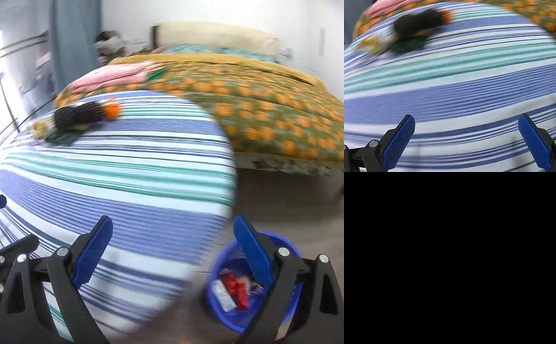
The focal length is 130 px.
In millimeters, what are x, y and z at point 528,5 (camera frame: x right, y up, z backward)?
(341, 364, -423)

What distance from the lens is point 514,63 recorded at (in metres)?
0.187

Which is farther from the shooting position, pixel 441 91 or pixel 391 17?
pixel 391 17

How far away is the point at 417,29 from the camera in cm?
25.4

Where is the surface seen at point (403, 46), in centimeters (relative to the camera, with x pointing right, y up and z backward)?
(-9.7, 7.9, -24.8)

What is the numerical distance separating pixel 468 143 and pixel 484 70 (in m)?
0.109

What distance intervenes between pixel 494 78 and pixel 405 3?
0.517m

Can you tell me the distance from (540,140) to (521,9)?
567mm

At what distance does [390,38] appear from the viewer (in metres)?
0.258

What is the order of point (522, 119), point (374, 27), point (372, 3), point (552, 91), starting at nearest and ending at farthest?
1. point (522, 119)
2. point (552, 91)
3. point (374, 27)
4. point (372, 3)

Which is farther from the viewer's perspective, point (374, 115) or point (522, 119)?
point (374, 115)

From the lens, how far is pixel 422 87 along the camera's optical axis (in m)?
0.189

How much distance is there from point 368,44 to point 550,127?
35.4 centimetres

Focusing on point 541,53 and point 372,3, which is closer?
point 541,53

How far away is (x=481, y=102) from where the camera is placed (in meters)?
0.158

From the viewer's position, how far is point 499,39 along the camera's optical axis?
0.234m

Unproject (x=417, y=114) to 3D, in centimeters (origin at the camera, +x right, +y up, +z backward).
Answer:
(-4.2, -3.7, -16.2)

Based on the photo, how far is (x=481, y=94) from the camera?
0.165m

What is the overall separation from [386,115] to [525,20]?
383 mm

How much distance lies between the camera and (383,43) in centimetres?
25.9

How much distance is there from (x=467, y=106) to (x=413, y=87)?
0.283 feet

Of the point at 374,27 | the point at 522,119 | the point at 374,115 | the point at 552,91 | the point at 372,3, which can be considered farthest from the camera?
the point at 372,3

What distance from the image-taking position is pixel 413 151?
0.436 feet
